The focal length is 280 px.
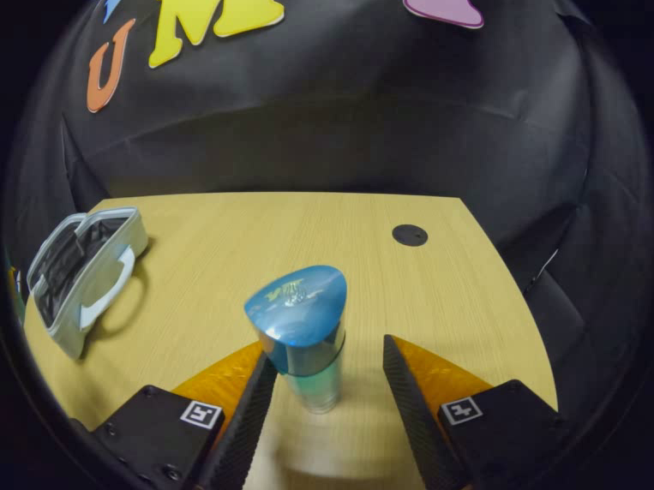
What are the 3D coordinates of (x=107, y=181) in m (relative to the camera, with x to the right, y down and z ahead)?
(-0.724, -0.221, 0.648)

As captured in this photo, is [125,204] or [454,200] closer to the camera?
[454,200]

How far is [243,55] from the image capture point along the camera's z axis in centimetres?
36.2

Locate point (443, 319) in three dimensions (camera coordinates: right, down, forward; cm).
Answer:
(12.1, 9.0, 25.7)

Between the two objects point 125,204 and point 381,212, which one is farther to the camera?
point 125,204

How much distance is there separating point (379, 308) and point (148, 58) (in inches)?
28.86

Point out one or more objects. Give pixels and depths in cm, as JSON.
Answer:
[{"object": "table", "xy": [297, 241], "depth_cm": 39.4}, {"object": "bottle", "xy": [304, 336], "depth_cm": 8.8}]

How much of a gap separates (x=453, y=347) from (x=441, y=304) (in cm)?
6.2

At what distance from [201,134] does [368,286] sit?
47.6 centimetres

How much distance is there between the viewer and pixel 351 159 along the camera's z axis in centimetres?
48.3

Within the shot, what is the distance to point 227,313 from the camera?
0.28 metres

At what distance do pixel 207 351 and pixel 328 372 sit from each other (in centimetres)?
18.3

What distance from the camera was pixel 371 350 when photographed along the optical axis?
0.23 meters

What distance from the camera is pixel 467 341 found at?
0.23 m

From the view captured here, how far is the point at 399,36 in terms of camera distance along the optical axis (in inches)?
12.02

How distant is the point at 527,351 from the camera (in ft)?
0.66

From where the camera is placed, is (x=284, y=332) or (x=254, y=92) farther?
(x=254, y=92)

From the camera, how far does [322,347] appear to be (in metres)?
0.09
